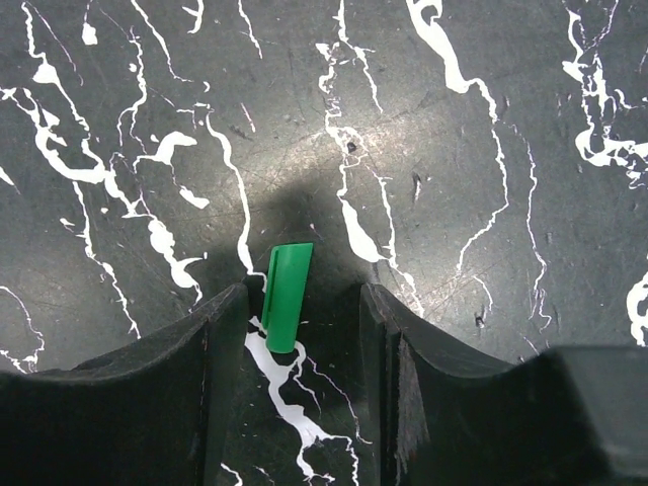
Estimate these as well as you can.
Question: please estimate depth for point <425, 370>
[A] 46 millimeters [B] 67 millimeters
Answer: B

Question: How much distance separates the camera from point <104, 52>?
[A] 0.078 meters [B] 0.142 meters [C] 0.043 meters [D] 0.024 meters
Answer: B

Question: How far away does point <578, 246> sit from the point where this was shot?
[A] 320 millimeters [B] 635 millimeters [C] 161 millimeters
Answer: C

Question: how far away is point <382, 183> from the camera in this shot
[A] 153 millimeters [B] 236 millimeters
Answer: A

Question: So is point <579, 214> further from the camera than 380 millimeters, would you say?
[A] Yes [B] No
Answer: B

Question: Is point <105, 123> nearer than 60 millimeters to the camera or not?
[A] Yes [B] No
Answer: B

